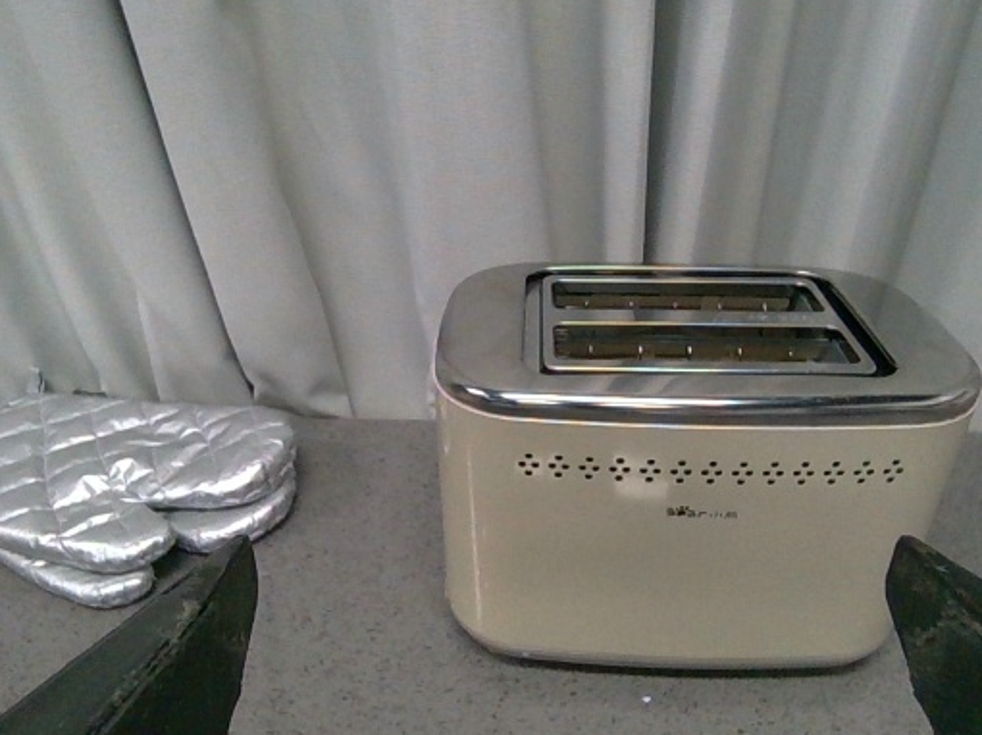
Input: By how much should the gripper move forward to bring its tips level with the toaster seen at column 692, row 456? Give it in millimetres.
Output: 192
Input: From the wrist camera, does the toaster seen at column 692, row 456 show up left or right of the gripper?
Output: right
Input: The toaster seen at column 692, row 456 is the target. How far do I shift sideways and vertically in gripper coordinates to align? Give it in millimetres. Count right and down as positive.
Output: 76, 121
